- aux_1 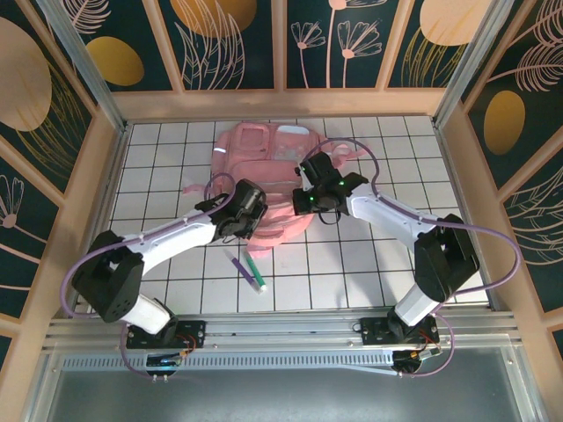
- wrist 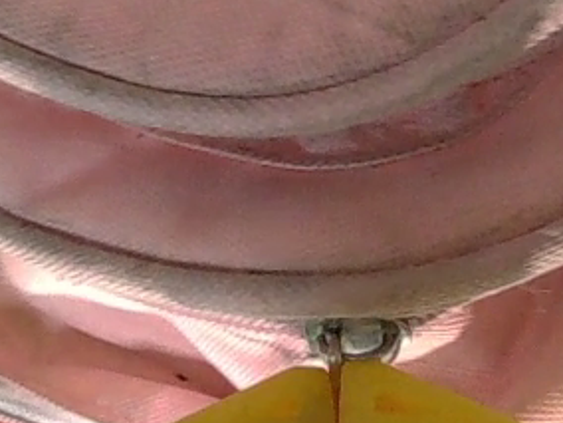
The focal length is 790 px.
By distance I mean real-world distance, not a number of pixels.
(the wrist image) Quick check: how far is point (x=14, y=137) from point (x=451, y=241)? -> 7.3 cm
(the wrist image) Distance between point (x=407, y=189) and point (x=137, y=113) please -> 4.1 cm
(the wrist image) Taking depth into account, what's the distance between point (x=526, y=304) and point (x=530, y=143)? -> 2.7 cm
